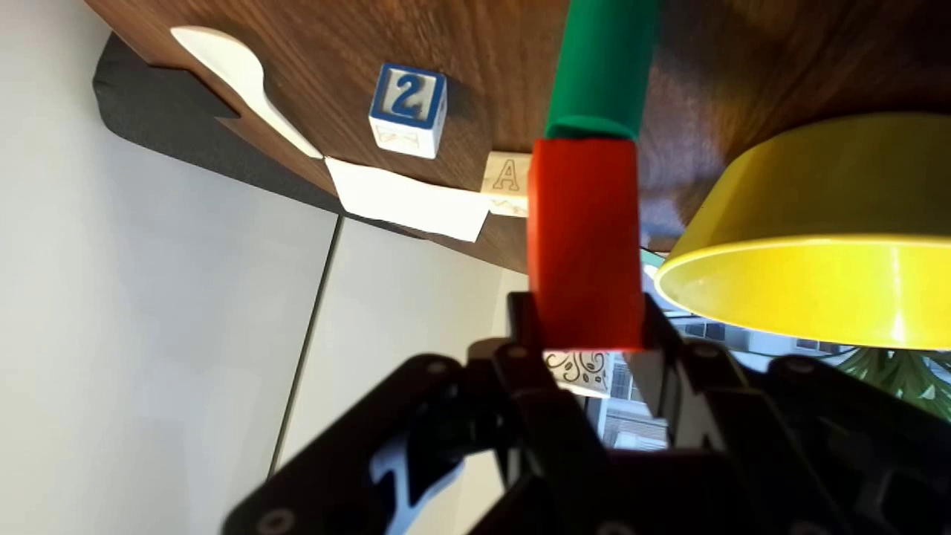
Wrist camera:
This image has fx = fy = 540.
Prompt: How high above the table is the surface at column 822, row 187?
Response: 41 millimeters

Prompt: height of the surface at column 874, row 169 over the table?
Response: 33 millimeters

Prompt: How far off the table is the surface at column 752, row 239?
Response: 64 millimeters

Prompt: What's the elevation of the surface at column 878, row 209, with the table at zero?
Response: 53 millimeters

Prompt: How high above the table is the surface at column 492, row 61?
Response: 0 millimeters

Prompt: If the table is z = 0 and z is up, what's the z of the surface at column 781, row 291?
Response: 46 millimeters

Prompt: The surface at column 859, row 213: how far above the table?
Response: 55 millimeters

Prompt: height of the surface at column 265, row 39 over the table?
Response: 0 millimeters

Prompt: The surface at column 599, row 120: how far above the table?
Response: 56 millimeters

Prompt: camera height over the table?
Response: 138 millimeters

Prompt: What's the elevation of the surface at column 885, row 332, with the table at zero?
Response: 61 millimeters

